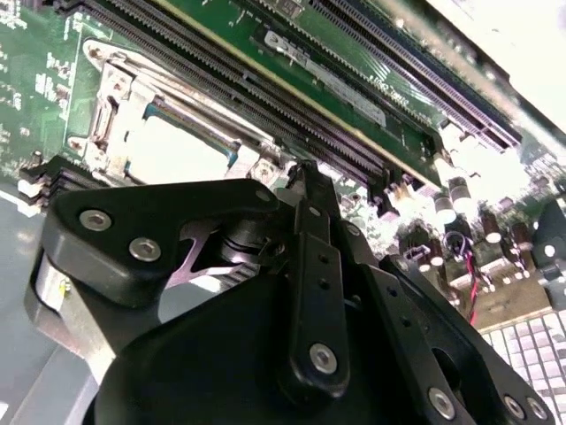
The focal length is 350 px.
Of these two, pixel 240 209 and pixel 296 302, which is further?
pixel 240 209

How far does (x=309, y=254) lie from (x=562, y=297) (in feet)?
0.421

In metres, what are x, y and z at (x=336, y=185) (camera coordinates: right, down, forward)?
(0.026, -0.012, 0.168)

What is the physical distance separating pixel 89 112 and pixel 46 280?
109mm

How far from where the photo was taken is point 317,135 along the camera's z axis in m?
0.146

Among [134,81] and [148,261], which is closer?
[148,261]

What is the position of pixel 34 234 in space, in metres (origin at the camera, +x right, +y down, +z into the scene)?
(-0.145, 0.014, 0.203)

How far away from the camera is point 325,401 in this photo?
0.061 m

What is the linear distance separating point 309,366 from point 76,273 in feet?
0.166

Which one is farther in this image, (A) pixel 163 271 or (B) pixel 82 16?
(B) pixel 82 16

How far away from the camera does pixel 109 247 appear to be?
71 millimetres

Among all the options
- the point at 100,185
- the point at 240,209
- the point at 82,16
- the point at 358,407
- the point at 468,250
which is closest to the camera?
the point at 358,407

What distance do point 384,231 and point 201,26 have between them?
5.29 inches

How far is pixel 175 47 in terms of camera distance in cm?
12.7

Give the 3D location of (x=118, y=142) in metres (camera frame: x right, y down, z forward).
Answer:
(-0.076, -0.031, 0.161)

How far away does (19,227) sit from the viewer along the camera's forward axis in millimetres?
200

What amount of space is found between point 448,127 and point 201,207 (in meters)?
0.099

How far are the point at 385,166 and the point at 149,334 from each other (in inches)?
4.59

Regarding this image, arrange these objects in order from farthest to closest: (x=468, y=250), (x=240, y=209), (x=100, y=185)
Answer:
(x=100, y=185) → (x=468, y=250) → (x=240, y=209)

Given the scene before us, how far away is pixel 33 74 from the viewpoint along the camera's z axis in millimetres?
150

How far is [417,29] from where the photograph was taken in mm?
112

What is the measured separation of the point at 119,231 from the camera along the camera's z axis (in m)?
0.076

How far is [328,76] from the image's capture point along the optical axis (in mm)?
114
